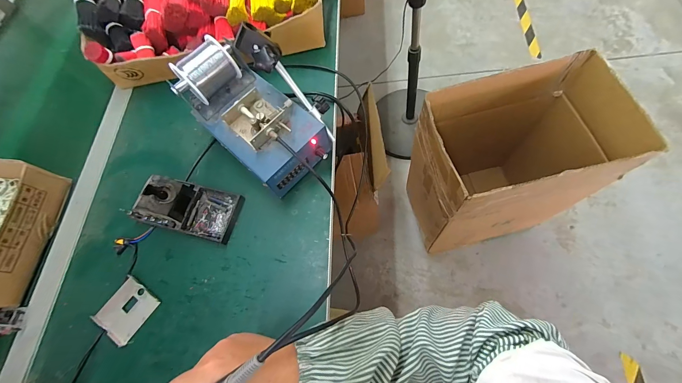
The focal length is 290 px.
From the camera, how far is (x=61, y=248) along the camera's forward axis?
46.5cm

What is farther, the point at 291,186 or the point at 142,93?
the point at 142,93

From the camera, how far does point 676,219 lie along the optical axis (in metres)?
1.07

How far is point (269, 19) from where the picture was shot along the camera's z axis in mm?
553

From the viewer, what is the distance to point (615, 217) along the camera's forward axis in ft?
3.56

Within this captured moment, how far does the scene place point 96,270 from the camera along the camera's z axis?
0.43m

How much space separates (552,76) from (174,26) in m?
0.86

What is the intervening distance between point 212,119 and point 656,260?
1.46 m

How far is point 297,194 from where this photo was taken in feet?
1.45

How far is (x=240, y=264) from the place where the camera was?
413 millimetres

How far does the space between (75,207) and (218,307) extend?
32.9 cm

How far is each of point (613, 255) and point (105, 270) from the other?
1.45 metres

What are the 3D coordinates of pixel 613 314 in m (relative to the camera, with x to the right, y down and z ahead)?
(0.907, 0.410, 0.971)

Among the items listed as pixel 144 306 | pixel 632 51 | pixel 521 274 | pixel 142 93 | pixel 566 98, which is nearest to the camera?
pixel 144 306

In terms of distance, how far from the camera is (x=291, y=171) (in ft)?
1.33

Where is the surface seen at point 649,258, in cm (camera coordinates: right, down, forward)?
(107.8, 23.3, 101.9)

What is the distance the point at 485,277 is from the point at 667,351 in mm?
559

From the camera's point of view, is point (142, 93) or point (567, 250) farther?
point (567, 250)

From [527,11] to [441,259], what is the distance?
1.43m

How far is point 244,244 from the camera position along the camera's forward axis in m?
0.42

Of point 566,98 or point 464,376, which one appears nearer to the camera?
point 464,376

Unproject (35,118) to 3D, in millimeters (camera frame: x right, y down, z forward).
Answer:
(-676, -163, 645)

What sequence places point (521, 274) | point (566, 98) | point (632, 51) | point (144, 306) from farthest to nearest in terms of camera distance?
point (632, 51) > point (521, 274) > point (566, 98) > point (144, 306)
